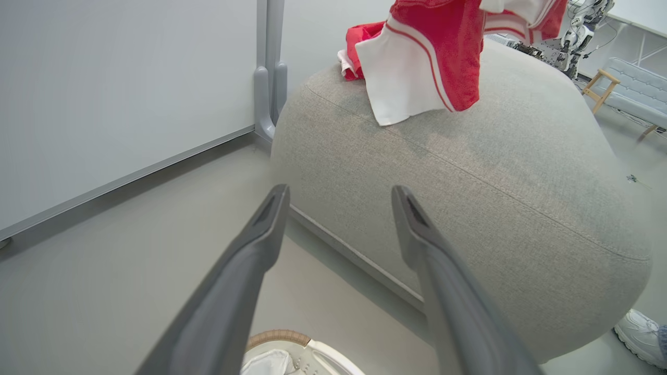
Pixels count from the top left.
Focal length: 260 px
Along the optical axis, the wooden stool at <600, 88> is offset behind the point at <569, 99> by 1566 mm.
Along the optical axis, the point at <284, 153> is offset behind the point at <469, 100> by 103 mm.
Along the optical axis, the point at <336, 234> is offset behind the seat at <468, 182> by 141 mm.
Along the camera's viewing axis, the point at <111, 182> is 484 mm out.
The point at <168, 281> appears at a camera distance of 446 mm.
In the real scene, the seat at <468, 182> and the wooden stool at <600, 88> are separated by 2934 mm, point to point.
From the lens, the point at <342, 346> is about 430 mm away.
